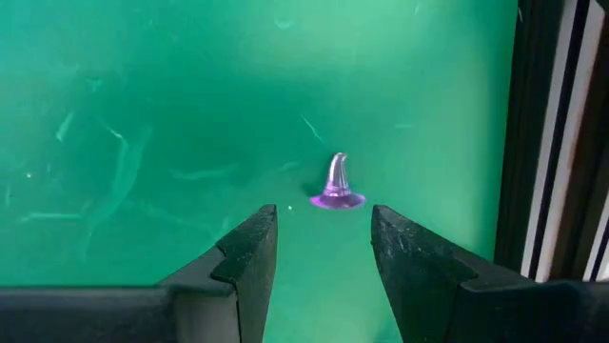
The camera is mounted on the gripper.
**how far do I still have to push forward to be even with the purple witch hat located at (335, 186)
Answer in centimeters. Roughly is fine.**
The purple witch hat located at (335, 186): 3 centimeters.

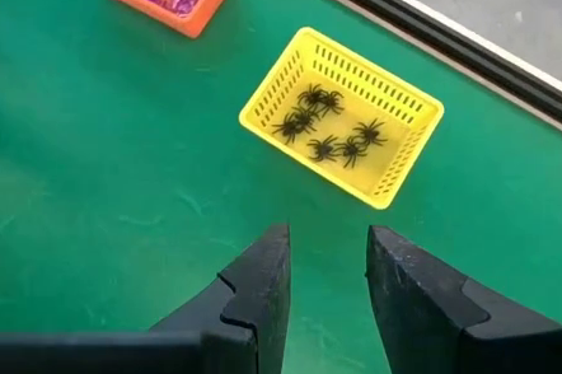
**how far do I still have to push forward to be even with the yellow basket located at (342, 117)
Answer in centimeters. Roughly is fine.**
The yellow basket located at (342, 117): 32 centimeters.

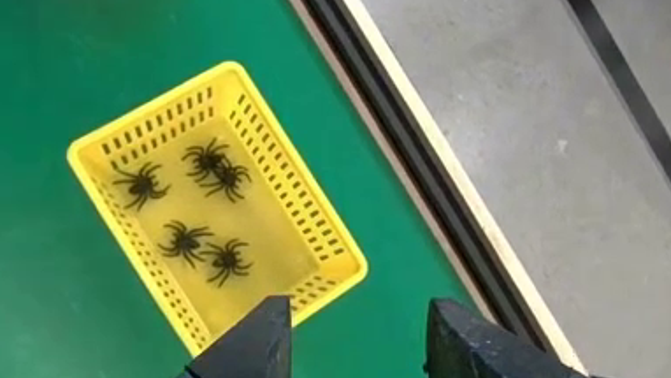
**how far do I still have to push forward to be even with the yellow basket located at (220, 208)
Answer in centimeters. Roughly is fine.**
The yellow basket located at (220, 208): 27 centimeters.

